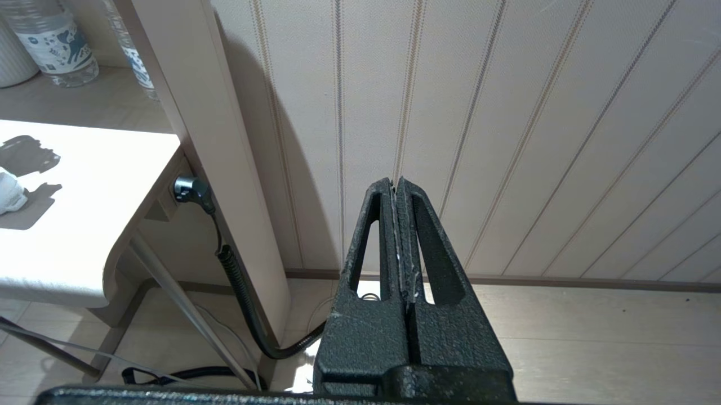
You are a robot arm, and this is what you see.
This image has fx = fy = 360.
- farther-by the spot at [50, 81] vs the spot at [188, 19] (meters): 0.09
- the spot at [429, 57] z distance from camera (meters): 0.57
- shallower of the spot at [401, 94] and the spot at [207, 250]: spot at [401, 94]
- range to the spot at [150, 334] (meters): 1.04
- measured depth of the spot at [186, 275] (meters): 1.12
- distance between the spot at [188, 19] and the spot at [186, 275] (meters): 0.88
